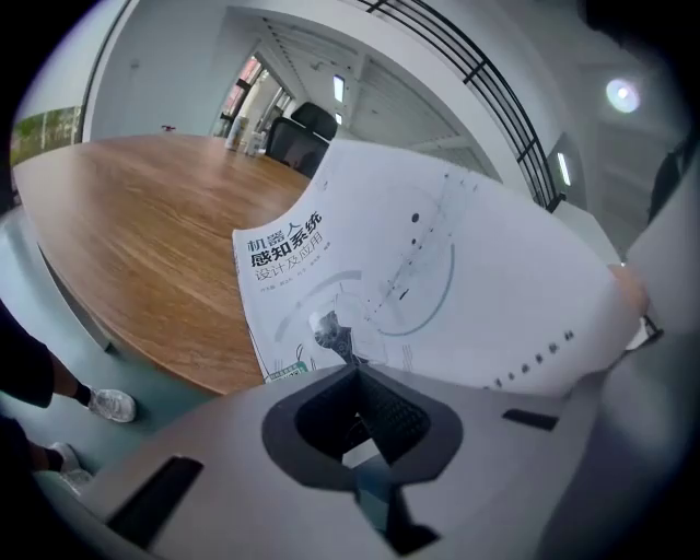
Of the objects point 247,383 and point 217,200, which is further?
point 217,200

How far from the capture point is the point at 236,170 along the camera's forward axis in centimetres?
35.8

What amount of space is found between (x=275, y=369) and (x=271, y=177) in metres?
0.597

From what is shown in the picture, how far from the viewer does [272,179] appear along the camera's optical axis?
0.461 meters

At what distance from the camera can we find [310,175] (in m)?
1.130

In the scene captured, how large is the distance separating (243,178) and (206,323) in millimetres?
414

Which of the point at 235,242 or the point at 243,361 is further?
the point at 235,242

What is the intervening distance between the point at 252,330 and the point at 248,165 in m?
0.606

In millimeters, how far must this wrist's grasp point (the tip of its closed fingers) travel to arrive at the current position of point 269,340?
80

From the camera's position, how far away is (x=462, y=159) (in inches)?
95.99

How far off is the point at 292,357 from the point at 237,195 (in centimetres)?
32.5

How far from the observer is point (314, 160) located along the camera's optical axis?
1.073 meters

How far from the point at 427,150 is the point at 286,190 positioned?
4.154 meters

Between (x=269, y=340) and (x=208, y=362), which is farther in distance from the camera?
(x=269, y=340)

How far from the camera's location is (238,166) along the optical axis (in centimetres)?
38.3

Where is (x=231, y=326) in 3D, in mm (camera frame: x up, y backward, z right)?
(-36, -115, -100)

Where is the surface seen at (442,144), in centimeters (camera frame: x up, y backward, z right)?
(265.9, -241.0, 171.4)

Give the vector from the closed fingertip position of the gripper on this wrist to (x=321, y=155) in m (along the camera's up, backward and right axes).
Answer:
(1.027, -0.965, -0.257)

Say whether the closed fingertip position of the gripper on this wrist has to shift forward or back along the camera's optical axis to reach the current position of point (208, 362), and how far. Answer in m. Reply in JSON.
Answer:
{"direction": "back", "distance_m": 0.024}

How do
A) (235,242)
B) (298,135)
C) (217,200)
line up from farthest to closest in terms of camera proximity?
(298,135), (217,200), (235,242)

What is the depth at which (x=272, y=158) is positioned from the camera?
923mm

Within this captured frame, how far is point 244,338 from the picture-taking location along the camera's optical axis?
116 mm

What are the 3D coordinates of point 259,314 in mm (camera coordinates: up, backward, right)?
(-29, -138, -86)

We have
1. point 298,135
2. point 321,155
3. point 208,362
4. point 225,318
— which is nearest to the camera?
point 208,362

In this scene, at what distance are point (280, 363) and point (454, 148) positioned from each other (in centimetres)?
388.3

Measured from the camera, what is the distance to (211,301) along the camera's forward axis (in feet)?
0.384
